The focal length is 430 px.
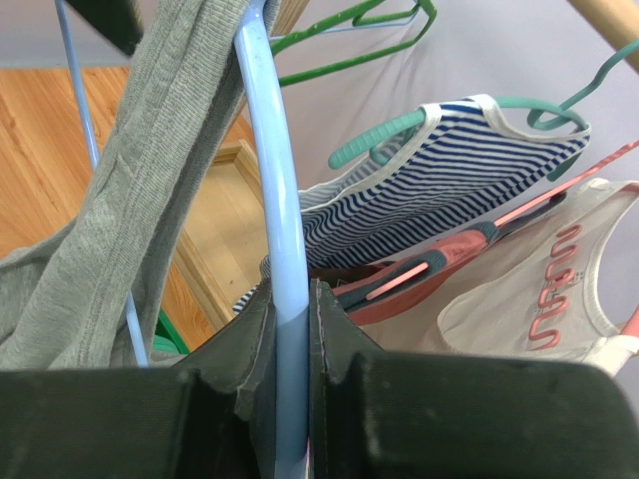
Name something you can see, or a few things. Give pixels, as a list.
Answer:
- teal hanger [371, 138]

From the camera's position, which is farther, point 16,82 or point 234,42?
point 16,82

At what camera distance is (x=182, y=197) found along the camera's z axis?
157 mm

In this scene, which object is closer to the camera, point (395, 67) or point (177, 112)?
point (177, 112)

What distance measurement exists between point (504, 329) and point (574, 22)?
0.404m

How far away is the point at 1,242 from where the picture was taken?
0.521m

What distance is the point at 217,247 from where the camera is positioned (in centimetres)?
70.9

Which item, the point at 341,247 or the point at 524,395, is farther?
the point at 341,247

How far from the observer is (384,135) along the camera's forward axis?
0.326 m

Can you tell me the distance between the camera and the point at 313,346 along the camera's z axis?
86 millimetres

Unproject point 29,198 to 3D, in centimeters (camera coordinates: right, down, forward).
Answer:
(-40.7, -5.7, 57.2)

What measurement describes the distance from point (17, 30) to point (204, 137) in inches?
29.75

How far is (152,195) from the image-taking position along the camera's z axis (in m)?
0.142

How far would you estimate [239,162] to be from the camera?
82.7 centimetres

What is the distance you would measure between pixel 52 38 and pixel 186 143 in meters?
0.787

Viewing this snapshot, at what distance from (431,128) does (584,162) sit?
0.372 m

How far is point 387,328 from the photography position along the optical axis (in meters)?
0.669

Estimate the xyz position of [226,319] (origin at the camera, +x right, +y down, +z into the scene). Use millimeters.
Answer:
(-133, 114, 605)
